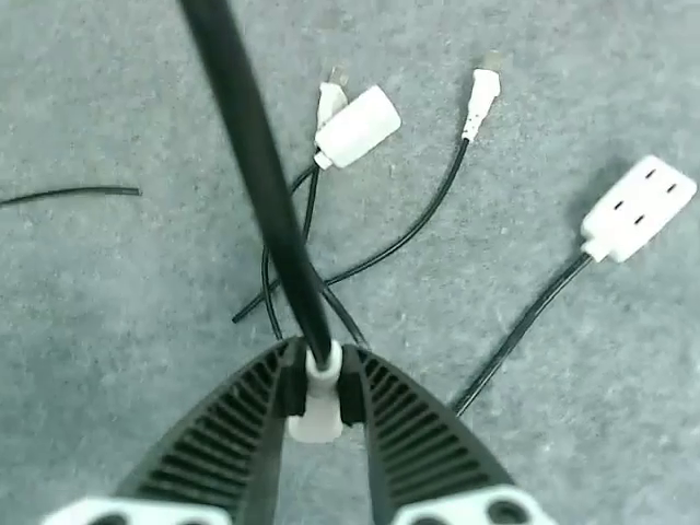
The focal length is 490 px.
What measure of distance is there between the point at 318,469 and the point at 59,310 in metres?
0.215

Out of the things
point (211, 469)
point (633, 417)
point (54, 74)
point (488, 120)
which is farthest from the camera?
point (54, 74)

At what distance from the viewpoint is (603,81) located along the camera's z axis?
0.921ft

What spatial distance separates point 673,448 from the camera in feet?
0.738

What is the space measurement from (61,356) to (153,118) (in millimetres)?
178

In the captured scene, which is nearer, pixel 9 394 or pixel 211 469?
pixel 211 469

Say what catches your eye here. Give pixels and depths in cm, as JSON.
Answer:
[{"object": "held plug", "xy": [316, 412], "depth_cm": 12.7}, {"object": "loose plug", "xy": [482, 89], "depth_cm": 29.0}]

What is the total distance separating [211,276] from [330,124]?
121 millimetres

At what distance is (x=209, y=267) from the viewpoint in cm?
31.7

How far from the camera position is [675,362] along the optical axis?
0.234 metres

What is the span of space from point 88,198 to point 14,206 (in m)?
0.070

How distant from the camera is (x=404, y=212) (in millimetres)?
292

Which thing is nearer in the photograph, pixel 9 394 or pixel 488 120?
pixel 488 120

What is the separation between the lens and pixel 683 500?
21.9 cm

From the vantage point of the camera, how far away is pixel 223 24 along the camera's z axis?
0.225 ft

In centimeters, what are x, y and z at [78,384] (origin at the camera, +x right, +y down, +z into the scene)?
(-18.5, 7.9, 32.3)

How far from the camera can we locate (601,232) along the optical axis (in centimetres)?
24.5

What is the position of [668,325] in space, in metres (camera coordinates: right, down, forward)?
(0.148, 0.030, 0.239)
